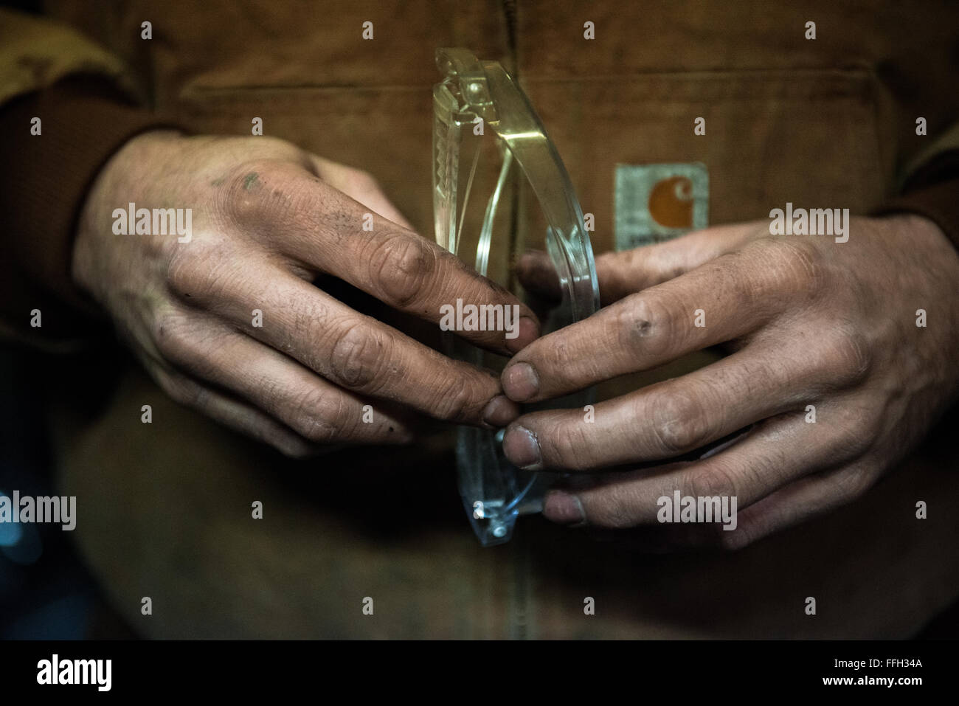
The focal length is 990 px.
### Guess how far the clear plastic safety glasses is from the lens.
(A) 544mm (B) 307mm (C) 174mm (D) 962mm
B

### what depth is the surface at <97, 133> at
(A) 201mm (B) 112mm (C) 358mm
C

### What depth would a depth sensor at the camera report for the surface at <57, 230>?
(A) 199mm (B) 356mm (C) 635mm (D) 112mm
B

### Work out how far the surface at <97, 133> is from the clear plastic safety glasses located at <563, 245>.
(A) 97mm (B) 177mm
B

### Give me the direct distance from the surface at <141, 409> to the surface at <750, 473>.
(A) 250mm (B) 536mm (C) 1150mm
A

